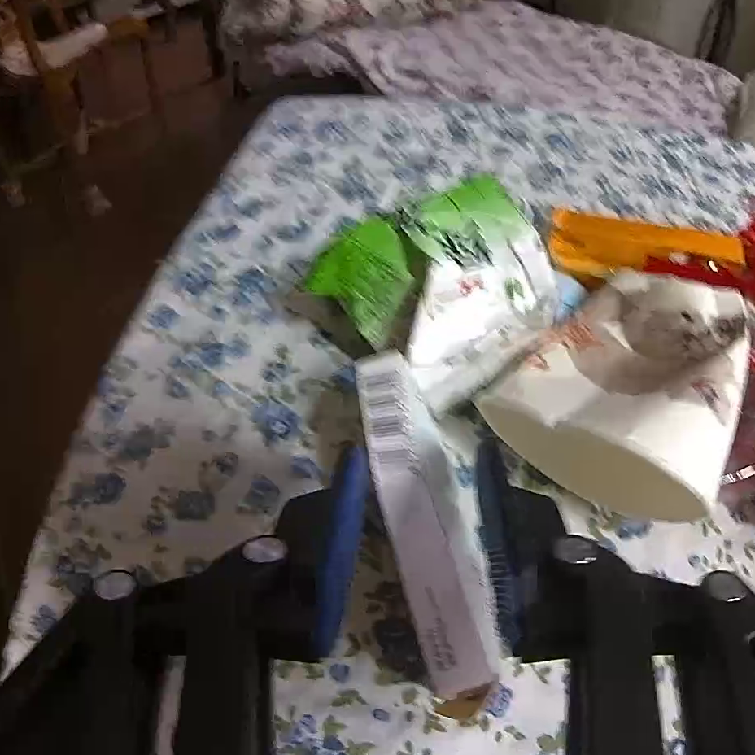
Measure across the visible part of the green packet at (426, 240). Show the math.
True size ~ 7.8 cm
Endpoints: (341, 307), (498, 184)
Apparent size = sqrt((498 - 341)**2 + (307 - 184)**2) = 199 px
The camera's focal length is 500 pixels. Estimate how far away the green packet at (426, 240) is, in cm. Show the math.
Depth = focal length * true size / apparent size = 500 * 7.8 / 199 = 19.6 cm
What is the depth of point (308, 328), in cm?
22.6
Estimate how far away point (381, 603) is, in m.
0.150
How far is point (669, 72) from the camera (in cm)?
95.8
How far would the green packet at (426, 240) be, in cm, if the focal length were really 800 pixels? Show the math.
Depth = focal length * true size / apparent size = 800 * 7.8 / 199 = 31.4 cm
